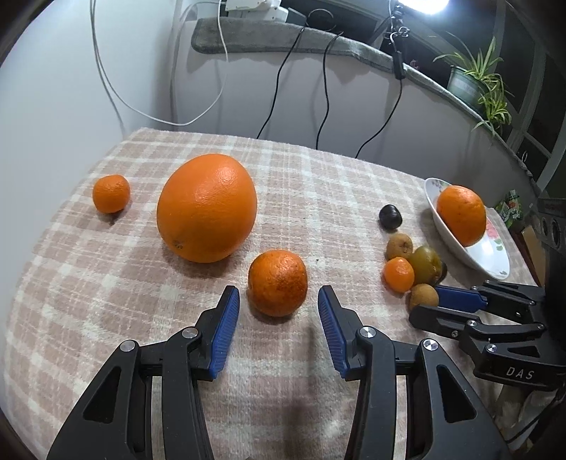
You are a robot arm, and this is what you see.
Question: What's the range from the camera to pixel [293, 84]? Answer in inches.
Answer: I'd say 14.4 in.

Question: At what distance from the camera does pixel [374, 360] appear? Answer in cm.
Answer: Its depth is about 6.0 cm.

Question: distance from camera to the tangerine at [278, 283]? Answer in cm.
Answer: 10.9 cm, roughly.

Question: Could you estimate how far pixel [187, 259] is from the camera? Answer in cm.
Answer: Its depth is about 12.8 cm.

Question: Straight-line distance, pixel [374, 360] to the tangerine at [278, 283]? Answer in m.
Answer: Best guess: 0.062 m.

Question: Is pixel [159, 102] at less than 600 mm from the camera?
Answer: Yes.

